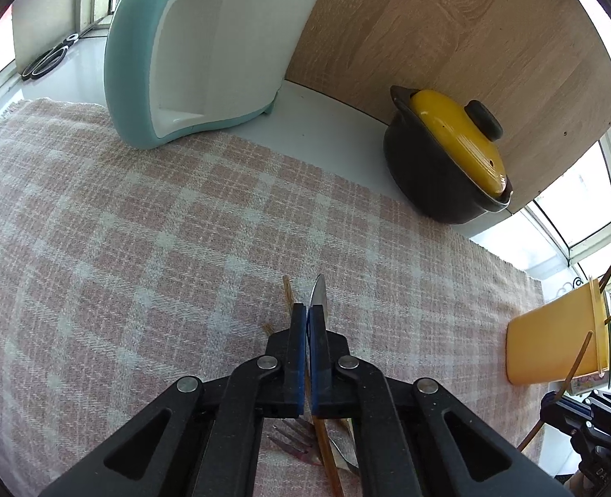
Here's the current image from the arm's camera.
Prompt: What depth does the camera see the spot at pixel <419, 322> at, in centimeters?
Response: The camera is 19.2 centimeters from the spot at pixel <419, 322>.

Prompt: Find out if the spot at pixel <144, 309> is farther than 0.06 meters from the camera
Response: yes

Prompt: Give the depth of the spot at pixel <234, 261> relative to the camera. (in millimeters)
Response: Roughly 159 millimeters.

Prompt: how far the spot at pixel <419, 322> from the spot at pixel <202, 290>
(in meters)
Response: Just about 0.169 meters.

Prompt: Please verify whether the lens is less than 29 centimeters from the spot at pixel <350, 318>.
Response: yes

